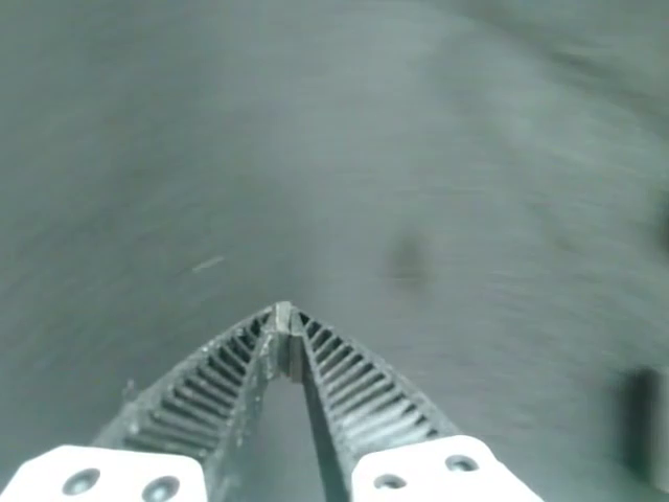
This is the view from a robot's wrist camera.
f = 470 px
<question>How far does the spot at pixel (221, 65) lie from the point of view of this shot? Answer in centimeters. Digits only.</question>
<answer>16</answer>
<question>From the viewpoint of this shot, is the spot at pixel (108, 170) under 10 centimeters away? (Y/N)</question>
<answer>N</answer>
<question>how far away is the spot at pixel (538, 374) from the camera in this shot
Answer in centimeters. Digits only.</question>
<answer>14</answer>
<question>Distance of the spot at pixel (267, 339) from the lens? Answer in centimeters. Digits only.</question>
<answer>11</answer>
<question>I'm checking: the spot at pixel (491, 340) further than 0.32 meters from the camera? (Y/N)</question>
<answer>N</answer>
